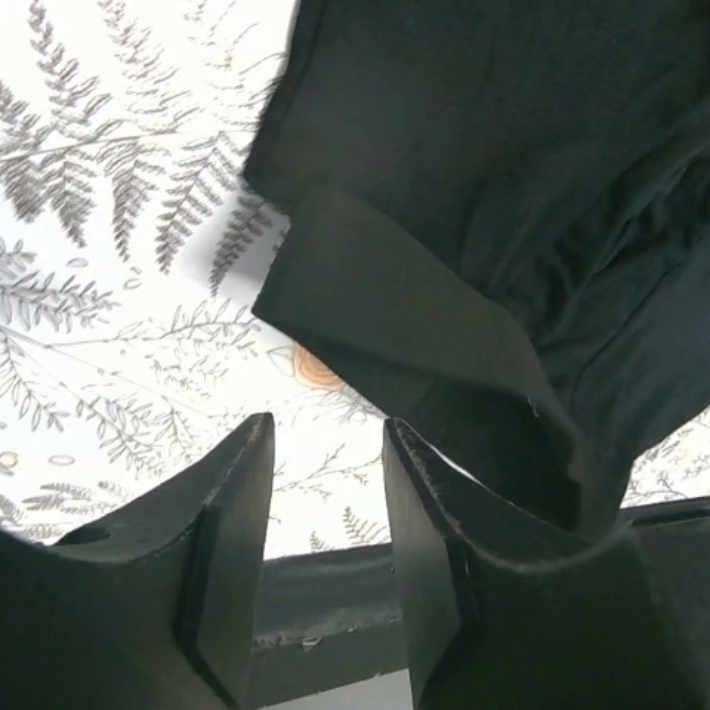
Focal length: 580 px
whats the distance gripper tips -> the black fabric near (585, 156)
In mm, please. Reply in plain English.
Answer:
About 152 mm from the black fabric near (585, 156).
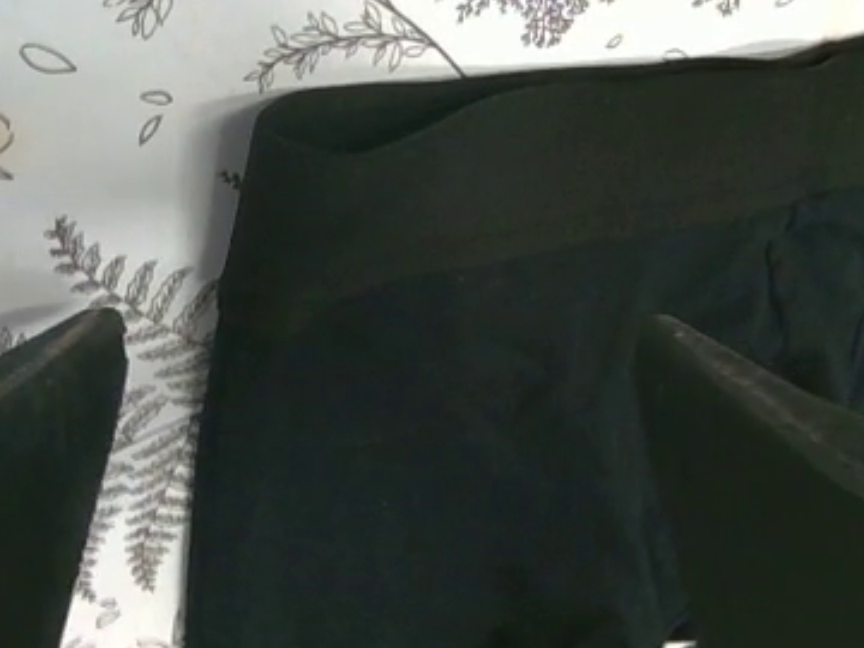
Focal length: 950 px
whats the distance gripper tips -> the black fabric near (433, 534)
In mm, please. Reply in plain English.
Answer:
About 102 mm from the black fabric near (433, 534).
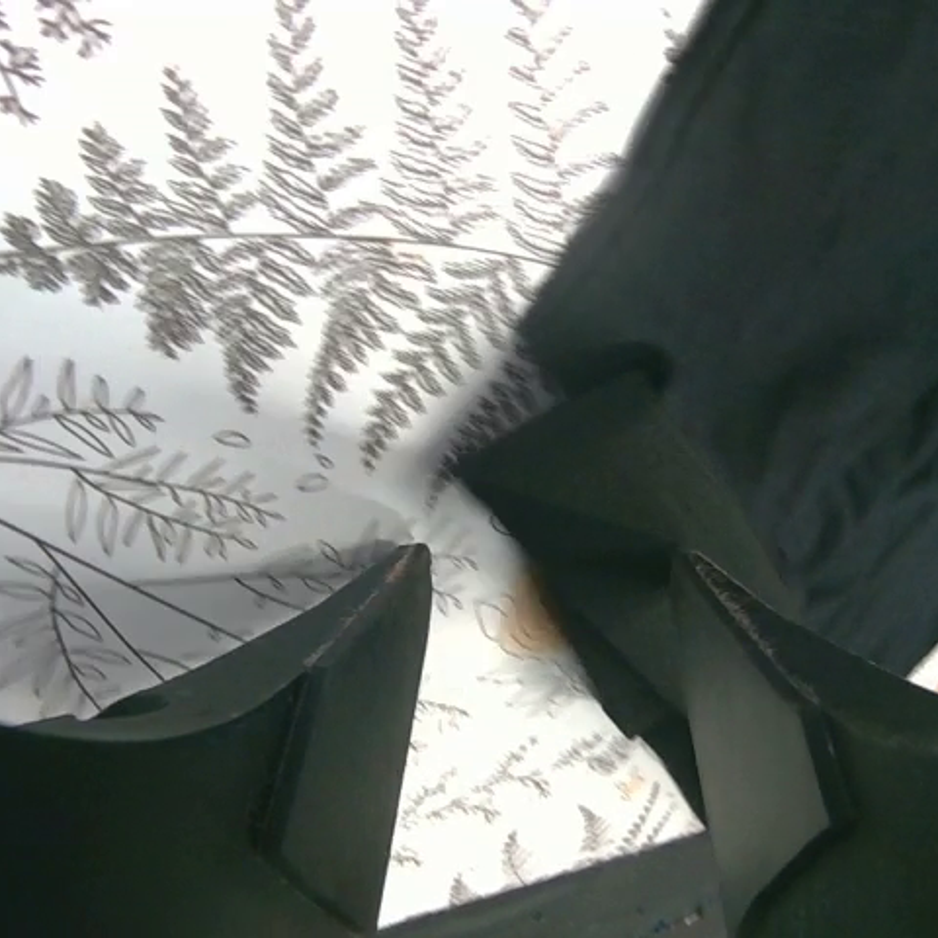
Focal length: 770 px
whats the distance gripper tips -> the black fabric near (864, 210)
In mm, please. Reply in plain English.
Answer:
About 121 mm from the black fabric near (864, 210).
